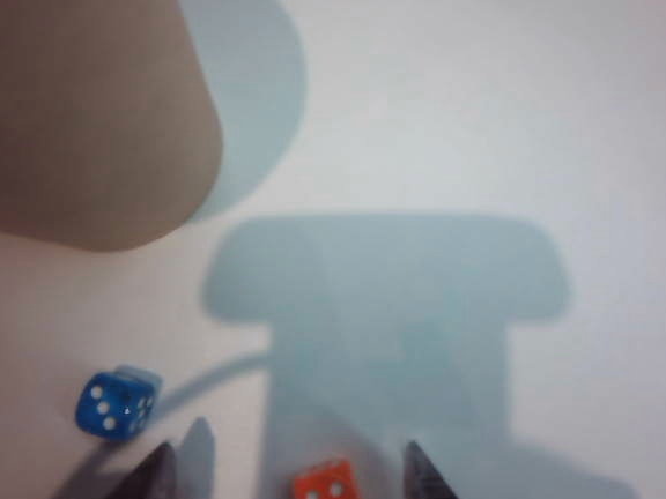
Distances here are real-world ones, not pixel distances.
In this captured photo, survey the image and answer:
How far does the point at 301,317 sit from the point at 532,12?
101 mm

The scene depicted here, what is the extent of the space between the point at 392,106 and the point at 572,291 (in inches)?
2.49

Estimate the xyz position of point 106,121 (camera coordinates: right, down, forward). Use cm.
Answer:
(-3.2, -1.8, 7.5)

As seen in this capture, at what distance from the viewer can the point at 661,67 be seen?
5.27 inches

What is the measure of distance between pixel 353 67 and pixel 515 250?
63 millimetres

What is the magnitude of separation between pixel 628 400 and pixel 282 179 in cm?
9.5

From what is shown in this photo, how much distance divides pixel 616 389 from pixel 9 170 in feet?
0.409

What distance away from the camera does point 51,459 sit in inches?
4.77

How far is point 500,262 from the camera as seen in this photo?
0.413ft

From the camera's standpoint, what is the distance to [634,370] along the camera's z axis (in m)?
0.120

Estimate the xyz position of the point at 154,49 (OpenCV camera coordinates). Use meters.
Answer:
(-0.026, -0.029, 0.076)

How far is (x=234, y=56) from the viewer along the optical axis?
0.457ft

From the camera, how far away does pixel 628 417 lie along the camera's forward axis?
11.8 centimetres

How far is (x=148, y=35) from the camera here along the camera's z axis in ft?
0.238

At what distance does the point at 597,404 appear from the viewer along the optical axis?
11.9cm

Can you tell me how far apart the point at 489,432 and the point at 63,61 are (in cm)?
10.8

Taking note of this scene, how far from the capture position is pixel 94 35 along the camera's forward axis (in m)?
0.061

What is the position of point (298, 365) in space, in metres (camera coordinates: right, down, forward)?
(-0.008, 0.027, 0.123)
